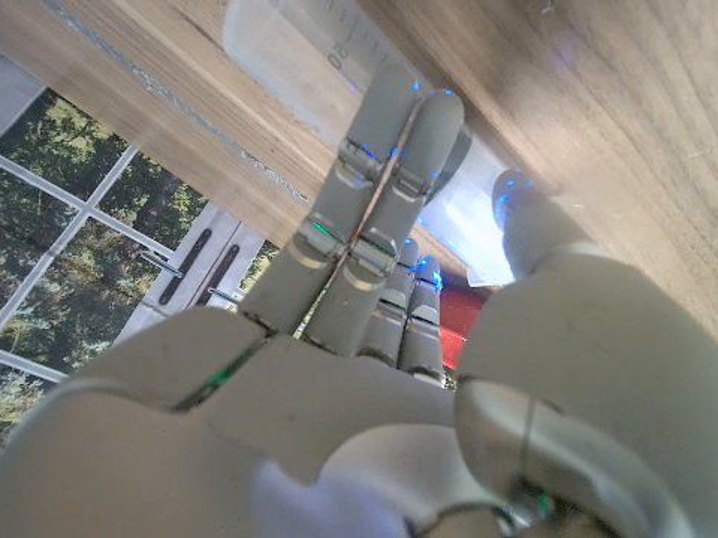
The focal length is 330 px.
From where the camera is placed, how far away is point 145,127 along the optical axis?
43.5 centimetres

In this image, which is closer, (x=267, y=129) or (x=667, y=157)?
(x=667, y=157)

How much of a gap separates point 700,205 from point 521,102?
0.085m

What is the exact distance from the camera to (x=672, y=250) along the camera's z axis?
152 millimetres

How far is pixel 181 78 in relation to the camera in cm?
29.1

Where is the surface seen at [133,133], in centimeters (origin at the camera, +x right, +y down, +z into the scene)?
(-28.8, -16.1, 48.1)

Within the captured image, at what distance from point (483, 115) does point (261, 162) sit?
24.6 cm

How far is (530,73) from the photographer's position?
123mm

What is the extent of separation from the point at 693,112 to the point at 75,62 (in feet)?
1.642

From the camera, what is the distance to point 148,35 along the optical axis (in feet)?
0.873

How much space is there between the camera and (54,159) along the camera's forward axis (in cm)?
51.3

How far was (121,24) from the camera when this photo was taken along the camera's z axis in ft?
0.901

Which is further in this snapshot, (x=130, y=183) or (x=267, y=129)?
(x=130, y=183)

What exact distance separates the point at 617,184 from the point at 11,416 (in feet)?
2.203

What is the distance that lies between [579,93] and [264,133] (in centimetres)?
24.1

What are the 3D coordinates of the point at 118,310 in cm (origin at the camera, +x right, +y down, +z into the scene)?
(-33.4, 5.5, 51.8)

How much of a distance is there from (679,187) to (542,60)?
0.076m

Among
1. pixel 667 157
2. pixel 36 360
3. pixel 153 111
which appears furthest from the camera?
pixel 36 360

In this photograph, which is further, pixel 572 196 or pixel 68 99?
pixel 68 99

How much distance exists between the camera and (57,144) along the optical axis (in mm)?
515

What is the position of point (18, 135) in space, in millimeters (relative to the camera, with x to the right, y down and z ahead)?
(-438, -160, 503)

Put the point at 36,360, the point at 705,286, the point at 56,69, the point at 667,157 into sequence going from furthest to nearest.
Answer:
the point at 36,360 → the point at 56,69 → the point at 705,286 → the point at 667,157

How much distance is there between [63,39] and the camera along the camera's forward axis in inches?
13.80
